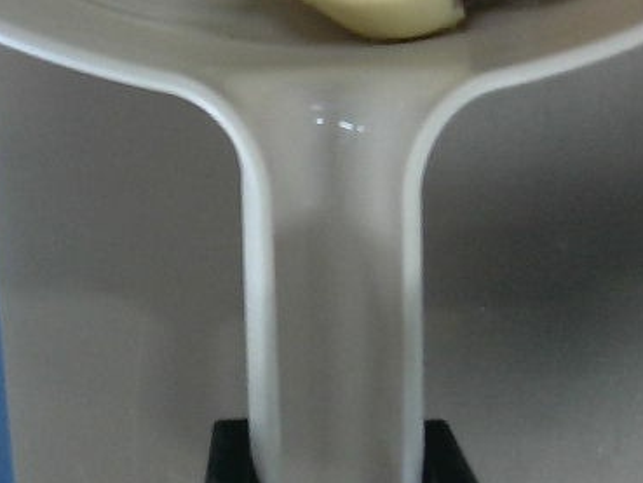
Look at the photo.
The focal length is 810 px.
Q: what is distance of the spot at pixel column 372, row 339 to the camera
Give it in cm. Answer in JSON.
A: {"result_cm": 14.2}
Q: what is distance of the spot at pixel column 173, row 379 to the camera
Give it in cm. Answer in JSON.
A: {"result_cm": 21.5}
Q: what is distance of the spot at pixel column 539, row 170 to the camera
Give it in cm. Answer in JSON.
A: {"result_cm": 21.7}
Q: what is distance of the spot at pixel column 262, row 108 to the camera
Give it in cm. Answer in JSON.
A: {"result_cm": 13.9}
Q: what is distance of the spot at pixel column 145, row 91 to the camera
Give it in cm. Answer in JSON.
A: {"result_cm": 20.0}
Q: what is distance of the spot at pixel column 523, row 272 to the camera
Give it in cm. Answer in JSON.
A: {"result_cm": 22.1}
